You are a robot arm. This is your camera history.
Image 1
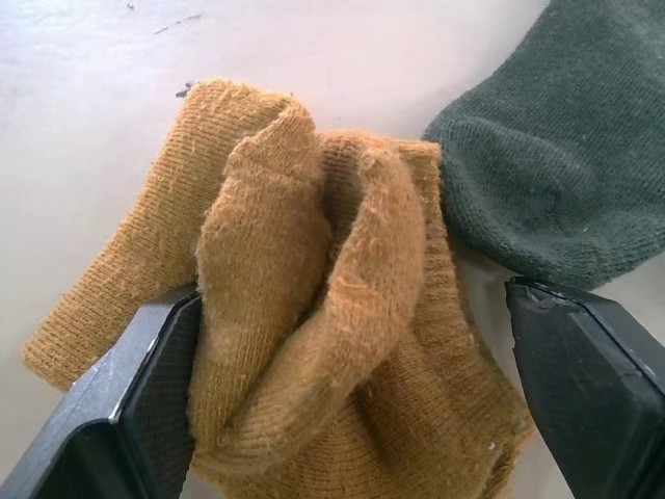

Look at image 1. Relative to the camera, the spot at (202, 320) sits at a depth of 3.2 inches.
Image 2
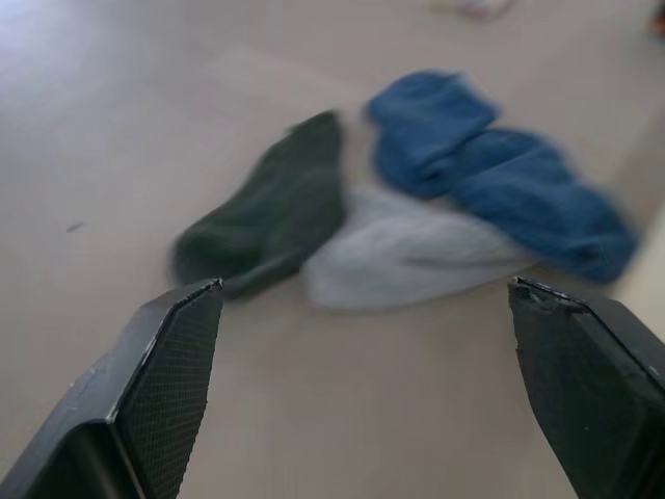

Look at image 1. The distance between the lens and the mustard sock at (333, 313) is 2.6 inches.
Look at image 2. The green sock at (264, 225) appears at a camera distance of 9.2 inches.
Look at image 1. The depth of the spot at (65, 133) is 4.7 inches.
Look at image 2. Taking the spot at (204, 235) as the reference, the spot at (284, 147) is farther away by 1.8 inches.
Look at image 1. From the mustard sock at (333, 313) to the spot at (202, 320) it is 1.2 inches.
